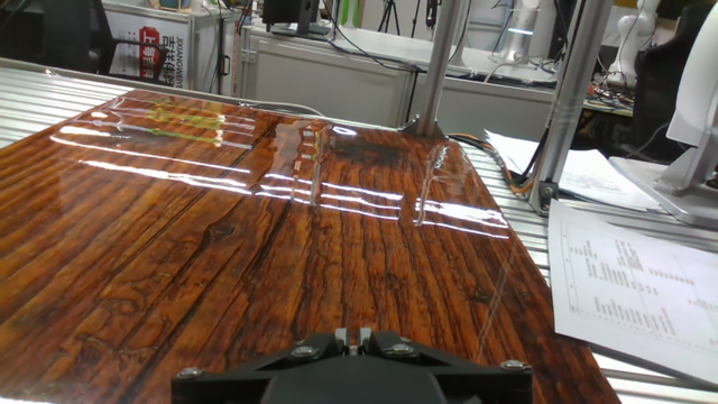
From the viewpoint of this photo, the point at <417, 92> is 7.7 ft away.
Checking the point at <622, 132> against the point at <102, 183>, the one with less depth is the point at <102, 183>.
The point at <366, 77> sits 7.7 ft from the camera.
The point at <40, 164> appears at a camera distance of 1.8 ft.
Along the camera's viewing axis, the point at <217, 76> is 12.3 ft out.
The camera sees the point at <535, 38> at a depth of 10.3 ft.
